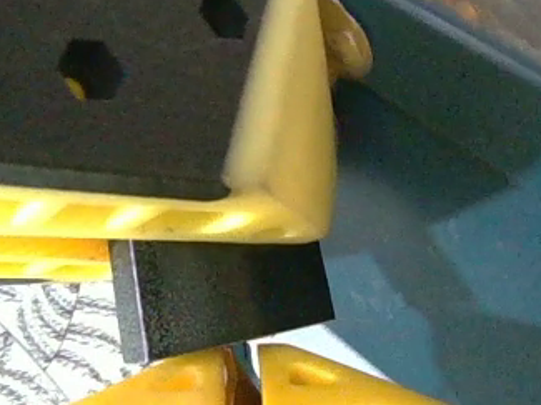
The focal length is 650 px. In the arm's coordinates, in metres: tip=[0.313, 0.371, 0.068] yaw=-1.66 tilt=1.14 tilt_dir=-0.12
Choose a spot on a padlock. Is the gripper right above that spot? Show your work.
Padlock: pixel (222, 302)
Spot straight below the gripper: (242, 379)
Offset right in the image ≈ -0.004 m
Offset up in the image ≈ 0.005 m
Image right, in the arm's axes = (cos(yaw), sin(yaw)) = (cos(-1.66), sin(-1.66)) = (-0.089, -0.996)
Image up, in the arm's axes = (-sin(yaw), cos(yaw)) = (0.996, -0.089)
Move = offset right * image right + offset up * image up = -0.004 * (-0.089, -0.996) + 0.005 * (0.996, -0.089) = (0.005, 0.004) m
New position = tip + move = (0.313, 0.371) + (0.005, 0.004) = (0.318, 0.375) m
Length of the move = sqrt(0.005^2 + 0.004^2) = 0.006 m
Lined up (within 0.02 m)? 0.006 < 0.02, so yes
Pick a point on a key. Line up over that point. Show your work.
Key: pixel (237, 377)
Spot straight below the gripper: (242, 379)
Offset right in the image ≈ -0.002 m
Offset up in the image ≈ -0.003 m
Image right, in the arm's axes = (cos(yaw), sin(yaw)) = (cos(-1.66), sin(-1.66)) = (-0.089, -0.996)
Image up, in the arm's axes = (-sin(yaw), cos(yaw)) = (0.996, -0.089)
Move = offset right * image right + offset up * image up = -0.002 * (-0.089, -0.996) + (-0.003) * (0.996, -0.089) = (-0.003, 0.002) m
New position = tip + move = (0.313, 0.371) + (-0.003, 0.002) = (0.310, 0.373) m
Length of the move = sqrt((-0.003)^2 + 0.002^2) = 0.004 m
Lined up before moving (within 0.02 m)? 0.004 < 0.02, so yes
